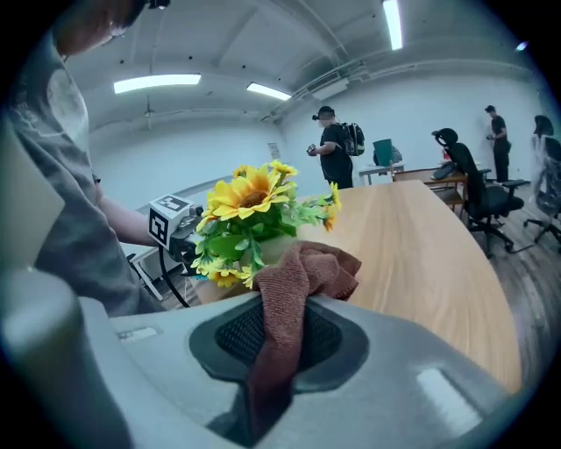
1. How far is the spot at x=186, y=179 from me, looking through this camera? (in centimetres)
roughly 244.3cm
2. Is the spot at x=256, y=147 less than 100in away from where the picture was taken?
no
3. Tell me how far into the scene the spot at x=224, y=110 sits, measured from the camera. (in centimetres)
roughly 241.8cm
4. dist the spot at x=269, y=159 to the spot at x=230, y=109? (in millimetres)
roughly 1883mm
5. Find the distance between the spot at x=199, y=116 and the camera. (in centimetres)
roughly 235.6cm
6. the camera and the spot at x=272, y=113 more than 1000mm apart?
yes
